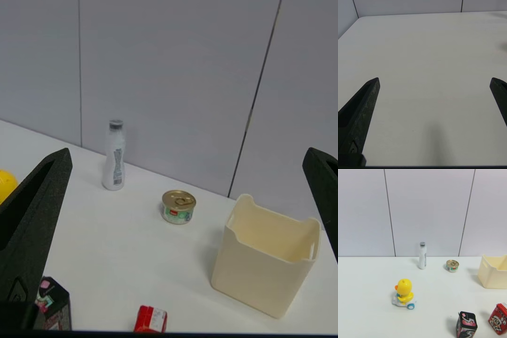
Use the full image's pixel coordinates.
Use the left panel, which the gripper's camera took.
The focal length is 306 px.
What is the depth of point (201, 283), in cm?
47.1
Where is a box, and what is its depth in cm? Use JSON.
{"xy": [265, 255], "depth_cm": 39.0}
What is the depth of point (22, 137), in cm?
81.3
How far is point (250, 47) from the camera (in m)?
0.52
